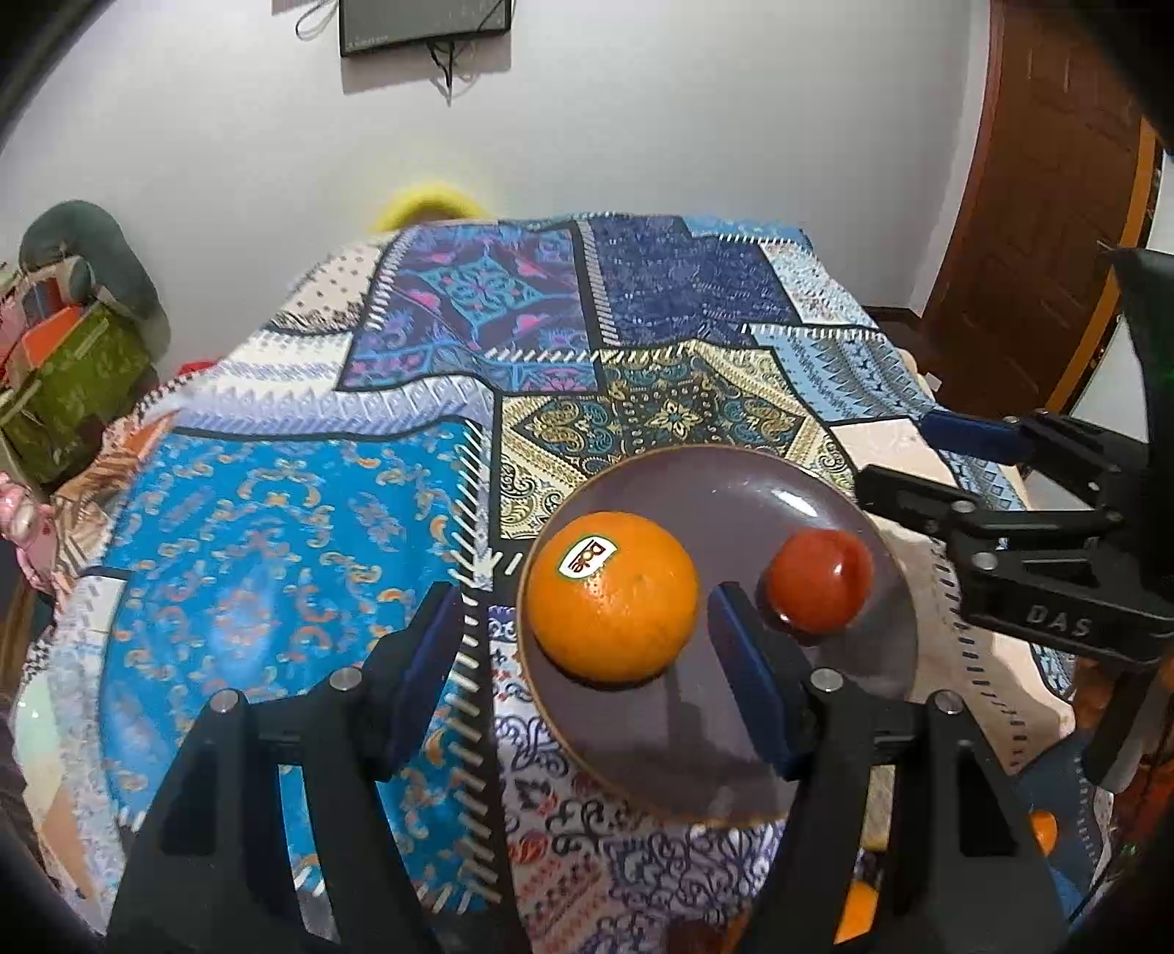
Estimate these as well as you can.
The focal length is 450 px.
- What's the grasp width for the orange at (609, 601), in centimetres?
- That'd be about 6.6cm.
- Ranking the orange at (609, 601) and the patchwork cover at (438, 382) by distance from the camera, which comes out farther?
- The patchwork cover is more distant.
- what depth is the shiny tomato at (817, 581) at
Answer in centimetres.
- I'd say 17.2cm.
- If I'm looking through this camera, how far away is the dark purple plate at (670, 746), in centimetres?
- Looks like 15.8cm.
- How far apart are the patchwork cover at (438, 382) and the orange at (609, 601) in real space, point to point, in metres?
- About 0.200m.
